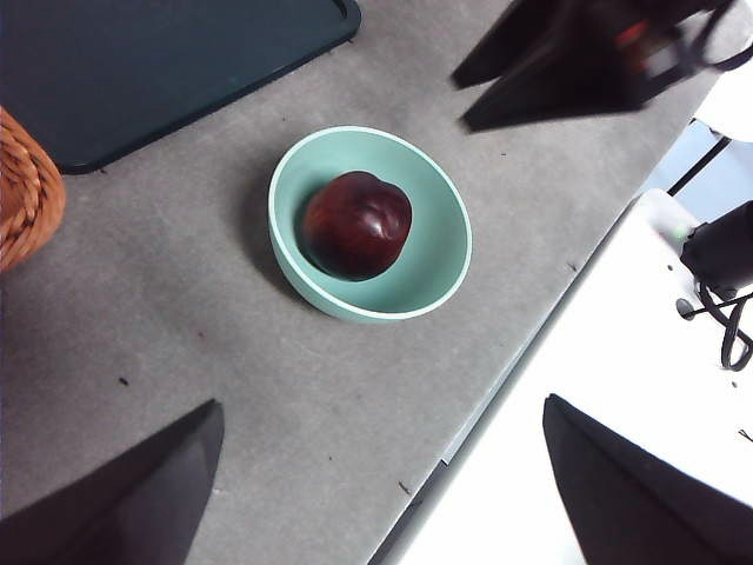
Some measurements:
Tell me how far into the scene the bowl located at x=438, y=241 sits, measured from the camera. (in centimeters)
approx. 33 cm

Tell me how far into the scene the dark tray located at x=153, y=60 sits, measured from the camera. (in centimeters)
approx. 34 cm

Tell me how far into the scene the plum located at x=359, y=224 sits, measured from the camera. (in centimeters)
approx. 29 cm

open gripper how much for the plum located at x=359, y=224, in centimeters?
approx. 6 cm

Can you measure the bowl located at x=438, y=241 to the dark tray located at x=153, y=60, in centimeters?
approx. 21 cm

